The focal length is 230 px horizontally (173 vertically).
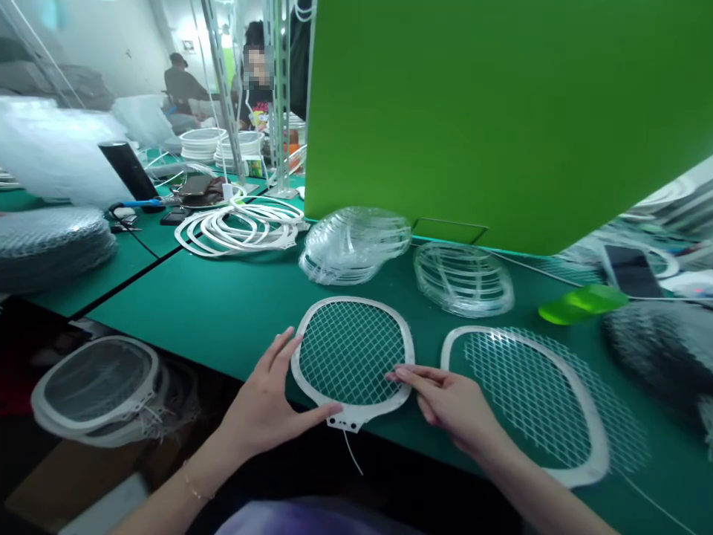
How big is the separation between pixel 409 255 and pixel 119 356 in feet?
2.206

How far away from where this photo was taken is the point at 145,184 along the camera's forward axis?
18.82 inches

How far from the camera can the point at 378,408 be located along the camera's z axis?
31.1 centimetres

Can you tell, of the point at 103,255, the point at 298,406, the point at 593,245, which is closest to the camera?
the point at 298,406

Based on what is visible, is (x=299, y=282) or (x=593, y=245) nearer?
(x=299, y=282)

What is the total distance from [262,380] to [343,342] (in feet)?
0.478

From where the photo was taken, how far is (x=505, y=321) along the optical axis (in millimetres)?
484

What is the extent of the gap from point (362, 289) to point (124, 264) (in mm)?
508

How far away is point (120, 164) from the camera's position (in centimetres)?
42.1

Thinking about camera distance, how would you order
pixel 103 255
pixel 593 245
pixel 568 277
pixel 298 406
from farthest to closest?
1. pixel 593 245
2. pixel 568 277
3. pixel 103 255
4. pixel 298 406

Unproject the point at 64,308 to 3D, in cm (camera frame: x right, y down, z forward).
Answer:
(-50.6, 9.7, 29.0)

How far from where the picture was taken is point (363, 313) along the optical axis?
413 millimetres

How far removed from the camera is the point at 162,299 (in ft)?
1.156

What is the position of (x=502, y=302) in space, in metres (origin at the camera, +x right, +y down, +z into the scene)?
(0.257, 0.086, 0.513)

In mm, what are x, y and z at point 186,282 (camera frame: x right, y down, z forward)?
(-334, 41, 390)

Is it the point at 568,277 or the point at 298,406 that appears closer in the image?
the point at 298,406

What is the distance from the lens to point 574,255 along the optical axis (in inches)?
27.48

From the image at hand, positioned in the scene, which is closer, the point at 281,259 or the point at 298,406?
the point at 298,406

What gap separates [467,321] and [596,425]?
19.4 centimetres

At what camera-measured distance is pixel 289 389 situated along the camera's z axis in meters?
0.303

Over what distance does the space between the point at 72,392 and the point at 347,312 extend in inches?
20.66

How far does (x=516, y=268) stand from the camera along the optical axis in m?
0.628

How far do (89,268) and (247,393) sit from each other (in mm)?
459
